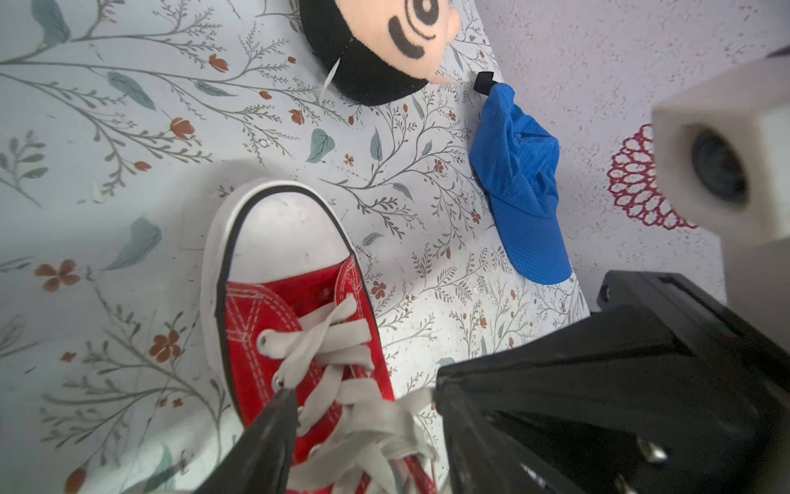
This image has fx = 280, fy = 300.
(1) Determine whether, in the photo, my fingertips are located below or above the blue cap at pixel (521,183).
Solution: The fingertips appear below the blue cap at pixel (521,183) in the photo.
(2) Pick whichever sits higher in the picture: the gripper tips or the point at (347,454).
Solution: In the picture, the gripper tips appear higher than the point at (347,454).
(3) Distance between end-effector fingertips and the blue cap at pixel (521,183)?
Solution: About 0.332m straight-line.
